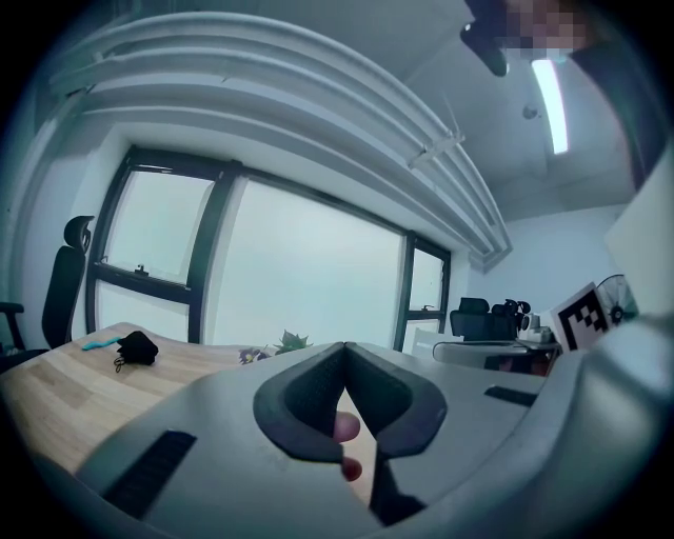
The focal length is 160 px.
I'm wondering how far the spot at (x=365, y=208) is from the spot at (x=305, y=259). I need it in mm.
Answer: 679 mm.
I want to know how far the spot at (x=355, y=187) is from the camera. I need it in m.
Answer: 1.041 m.
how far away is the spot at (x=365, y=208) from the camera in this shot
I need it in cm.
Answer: 132.4 cm.
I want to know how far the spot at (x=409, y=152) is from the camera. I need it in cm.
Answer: 85.1 cm.
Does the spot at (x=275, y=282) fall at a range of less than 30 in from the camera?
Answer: No.
